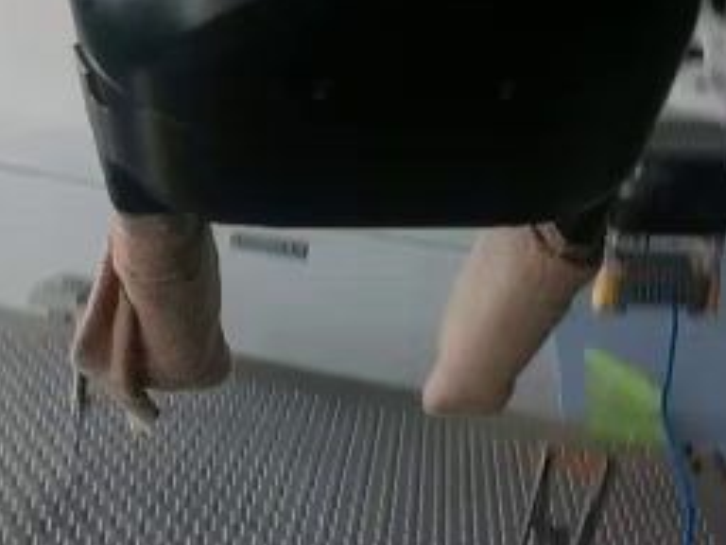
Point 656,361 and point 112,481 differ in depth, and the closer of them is point 112,481.
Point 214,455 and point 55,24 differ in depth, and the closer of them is point 214,455.
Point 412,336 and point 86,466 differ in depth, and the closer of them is point 86,466.
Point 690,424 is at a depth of 0.90 m.
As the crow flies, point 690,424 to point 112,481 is 0.59 m.
